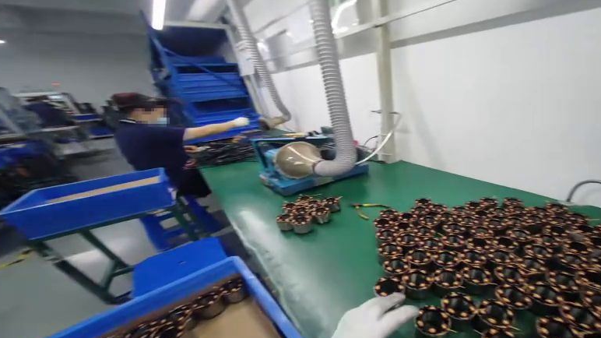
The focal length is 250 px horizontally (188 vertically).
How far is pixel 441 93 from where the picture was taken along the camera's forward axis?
87.5 cm

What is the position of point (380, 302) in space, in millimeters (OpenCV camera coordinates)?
(104, 242, 310)

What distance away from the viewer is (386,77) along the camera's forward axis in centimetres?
96.0

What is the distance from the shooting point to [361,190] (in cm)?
110.4

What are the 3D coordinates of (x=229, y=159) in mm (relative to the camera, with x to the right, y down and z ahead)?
(-377, -67, 1630)

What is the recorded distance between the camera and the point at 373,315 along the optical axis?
286mm

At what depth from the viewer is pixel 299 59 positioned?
1695 millimetres

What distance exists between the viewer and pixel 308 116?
193.4 centimetres

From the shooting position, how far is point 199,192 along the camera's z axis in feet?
7.795

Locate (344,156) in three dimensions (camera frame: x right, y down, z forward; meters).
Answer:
(0.142, -0.056, 0.812)

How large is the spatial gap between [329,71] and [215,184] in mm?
810

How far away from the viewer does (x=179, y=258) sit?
3.848 ft

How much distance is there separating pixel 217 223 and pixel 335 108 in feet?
5.771

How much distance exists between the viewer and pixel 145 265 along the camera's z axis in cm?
121.2
